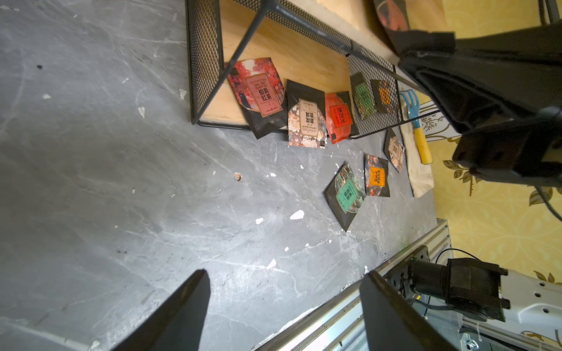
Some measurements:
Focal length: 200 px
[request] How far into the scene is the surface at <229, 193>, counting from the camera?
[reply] Roughly 22.8 centimeters.
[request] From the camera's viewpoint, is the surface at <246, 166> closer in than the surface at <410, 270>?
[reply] Yes.
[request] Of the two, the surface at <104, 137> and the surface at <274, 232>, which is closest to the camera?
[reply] The surface at <104, 137>.
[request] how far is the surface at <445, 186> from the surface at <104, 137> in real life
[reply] Roughly 83.8 centimeters.
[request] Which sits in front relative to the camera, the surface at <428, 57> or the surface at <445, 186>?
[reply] The surface at <428, 57>.
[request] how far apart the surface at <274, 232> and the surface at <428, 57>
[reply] Roughly 22.1 centimeters.
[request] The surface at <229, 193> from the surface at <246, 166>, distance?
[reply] Roughly 3.8 centimeters.
